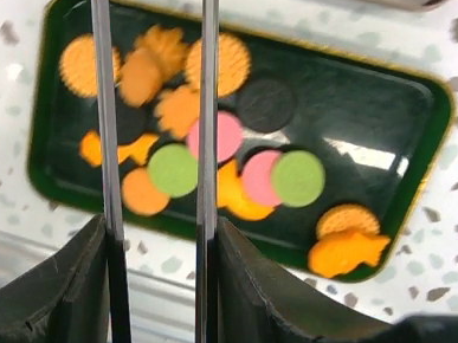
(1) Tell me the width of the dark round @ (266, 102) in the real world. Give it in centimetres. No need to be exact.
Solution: 4 centimetres or so.
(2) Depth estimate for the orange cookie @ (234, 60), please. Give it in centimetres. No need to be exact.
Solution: The depth is 35 centimetres.
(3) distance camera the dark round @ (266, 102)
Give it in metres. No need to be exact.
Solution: The depth is 0.35 metres.
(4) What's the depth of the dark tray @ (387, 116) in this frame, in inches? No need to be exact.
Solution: Approximately 14 inches.
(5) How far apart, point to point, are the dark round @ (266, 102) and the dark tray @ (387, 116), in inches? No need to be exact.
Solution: ~4 inches
